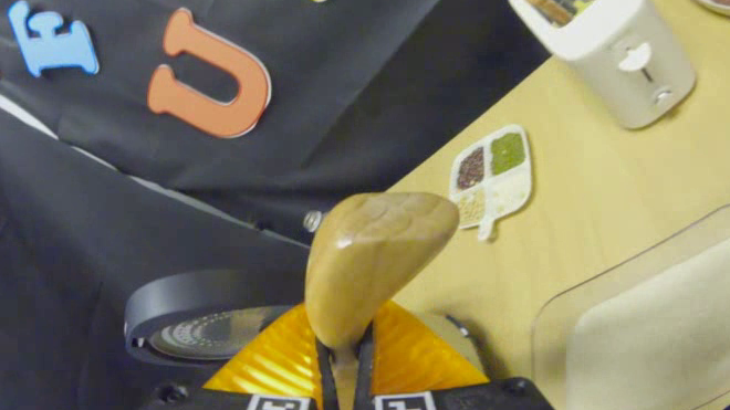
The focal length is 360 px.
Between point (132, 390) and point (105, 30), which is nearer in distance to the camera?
point (105, 30)

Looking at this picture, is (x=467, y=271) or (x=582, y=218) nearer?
(x=582, y=218)

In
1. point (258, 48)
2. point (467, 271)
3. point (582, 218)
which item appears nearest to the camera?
point (582, 218)

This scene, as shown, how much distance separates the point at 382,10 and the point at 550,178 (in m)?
0.465

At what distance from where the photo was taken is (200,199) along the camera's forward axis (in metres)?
1.104

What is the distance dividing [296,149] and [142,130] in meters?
0.463

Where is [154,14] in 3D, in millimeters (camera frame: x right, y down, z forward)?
(-467, -464, 585)

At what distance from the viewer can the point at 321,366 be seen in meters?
0.097

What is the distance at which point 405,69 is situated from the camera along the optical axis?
0.692 m

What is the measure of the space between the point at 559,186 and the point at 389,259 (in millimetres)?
448

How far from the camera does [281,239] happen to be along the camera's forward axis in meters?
1.272

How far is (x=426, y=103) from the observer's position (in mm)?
757

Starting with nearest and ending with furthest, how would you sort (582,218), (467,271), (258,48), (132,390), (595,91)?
(595,91)
(582,218)
(467,271)
(258,48)
(132,390)

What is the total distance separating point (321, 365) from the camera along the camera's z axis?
97 millimetres

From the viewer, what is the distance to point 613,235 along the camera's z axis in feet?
1.132

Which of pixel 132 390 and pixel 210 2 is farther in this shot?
pixel 132 390

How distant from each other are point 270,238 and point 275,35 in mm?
820

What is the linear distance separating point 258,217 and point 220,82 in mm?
569

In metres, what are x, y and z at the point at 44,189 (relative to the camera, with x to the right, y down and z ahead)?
(-1.067, -0.007, 0.843)

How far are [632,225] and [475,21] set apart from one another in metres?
0.511

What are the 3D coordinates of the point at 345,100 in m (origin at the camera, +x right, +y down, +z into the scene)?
(-0.042, -0.265, 0.768)

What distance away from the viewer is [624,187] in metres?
0.351

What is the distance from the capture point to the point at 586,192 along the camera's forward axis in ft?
1.316
